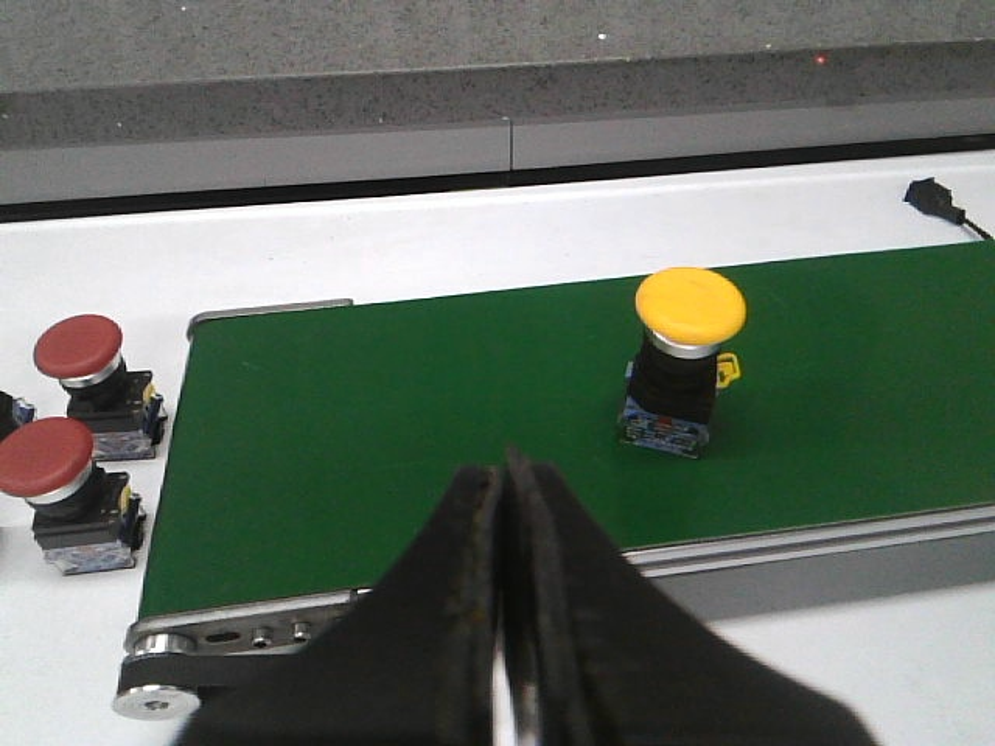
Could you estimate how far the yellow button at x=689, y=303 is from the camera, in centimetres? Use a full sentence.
From the viewpoint of this photo, the yellow button at x=689, y=303 is 27.7 centimetres away.
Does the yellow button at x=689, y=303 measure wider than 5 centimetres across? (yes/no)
no
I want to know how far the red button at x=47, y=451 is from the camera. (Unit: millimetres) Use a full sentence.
Along the camera's viewing axis, the red button at x=47, y=451 is 310 millimetres out.
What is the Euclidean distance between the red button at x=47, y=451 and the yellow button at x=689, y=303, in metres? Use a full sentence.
The direct distance between the red button at x=47, y=451 and the yellow button at x=689, y=303 works out to 0.260 metres.
